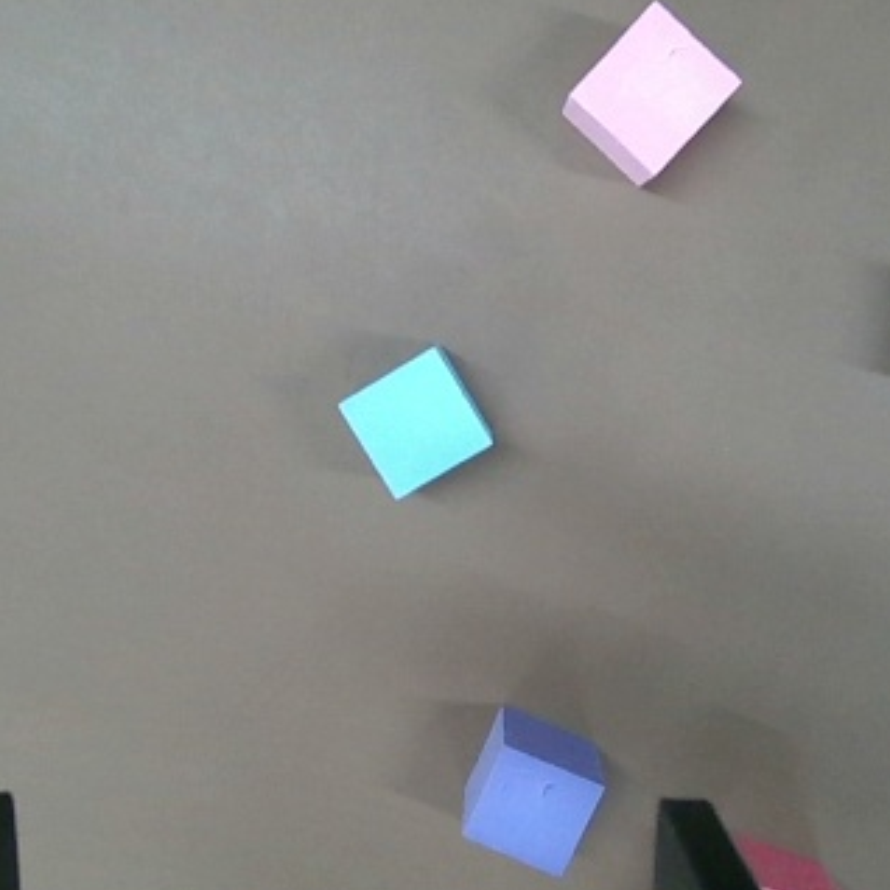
Is the pink block at (659, 88) too wide for the robot's fingers, which open to 90 mm? Reply YES or NO. -> NO
Picture-wise, is the pink block at (659, 88) up or down from the purple cube at (535, 787)? -> up
Is the purple cube at (535, 787) too broad to fit between fingers with a 30 mm opening? Reply YES or NO. -> YES
